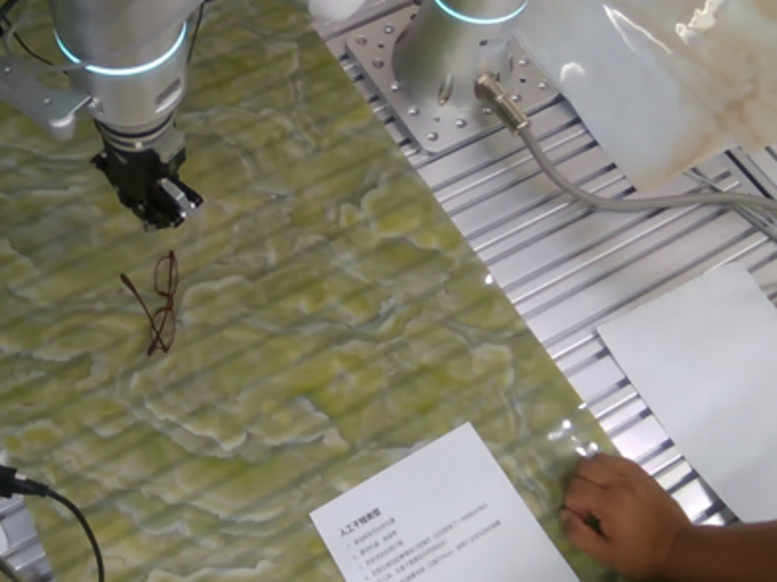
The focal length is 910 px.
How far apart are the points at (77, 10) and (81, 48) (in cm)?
4.2
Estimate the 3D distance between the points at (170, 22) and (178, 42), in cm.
3.4
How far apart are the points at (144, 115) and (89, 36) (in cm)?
10.1
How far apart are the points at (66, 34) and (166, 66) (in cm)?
8.2
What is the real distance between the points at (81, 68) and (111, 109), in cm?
4.3
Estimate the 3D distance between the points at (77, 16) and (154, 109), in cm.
12.0
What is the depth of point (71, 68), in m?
0.71
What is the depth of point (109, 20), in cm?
63.4
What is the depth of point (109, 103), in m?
0.72
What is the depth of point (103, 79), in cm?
69.4
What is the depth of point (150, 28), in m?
0.65
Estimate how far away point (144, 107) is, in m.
0.73
